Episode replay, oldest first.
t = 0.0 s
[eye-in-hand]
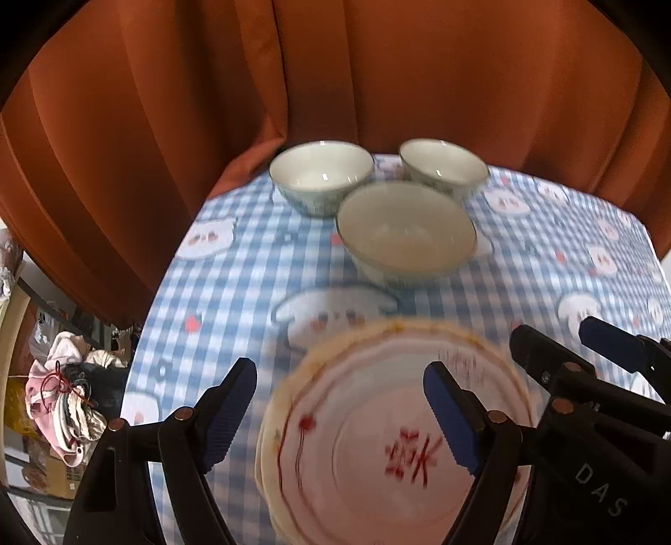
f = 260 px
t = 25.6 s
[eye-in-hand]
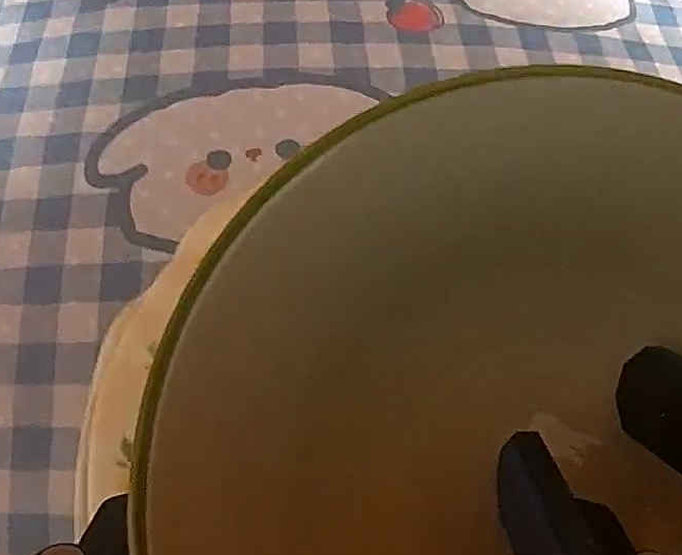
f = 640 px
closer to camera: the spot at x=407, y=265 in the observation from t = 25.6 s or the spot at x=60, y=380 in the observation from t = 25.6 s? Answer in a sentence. Between the spot at x=407, y=265 in the observation from t = 25.6 s and the spot at x=60, y=380 in the observation from t = 25.6 s, the lens is nearest to the spot at x=407, y=265 in the observation from t = 25.6 s.
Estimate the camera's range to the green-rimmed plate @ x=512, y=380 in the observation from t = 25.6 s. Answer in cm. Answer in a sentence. The image puts the green-rimmed plate @ x=512, y=380 in the observation from t = 25.6 s at a depth of 12.4 centimetres.
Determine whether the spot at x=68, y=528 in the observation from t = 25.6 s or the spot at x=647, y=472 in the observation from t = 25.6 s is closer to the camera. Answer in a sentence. Between the spot at x=68, y=528 in the observation from t = 25.6 s and the spot at x=647, y=472 in the observation from t = 25.6 s, the lens is nearest to the spot at x=647, y=472 in the observation from t = 25.6 s.
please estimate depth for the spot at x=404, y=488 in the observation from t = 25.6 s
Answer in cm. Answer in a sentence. The image puts the spot at x=404, y=488 in the observation from t = 25.6 s at a depth of 11.4 centimetres.
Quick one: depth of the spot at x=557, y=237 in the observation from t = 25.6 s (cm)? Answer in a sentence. The range from the camera to the spot at x=557, y=237 in the observation from t = 25.6 s is 11.7 centimetres.
